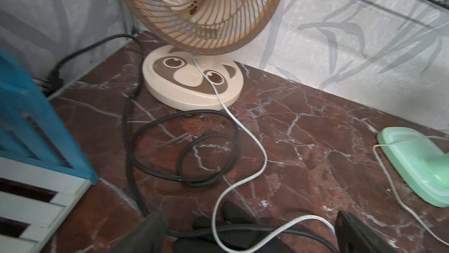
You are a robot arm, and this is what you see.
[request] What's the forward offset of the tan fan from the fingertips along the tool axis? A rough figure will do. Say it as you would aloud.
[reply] Twenty-four centimetres
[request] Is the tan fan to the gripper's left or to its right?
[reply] Left
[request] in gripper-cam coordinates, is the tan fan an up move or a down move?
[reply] Up
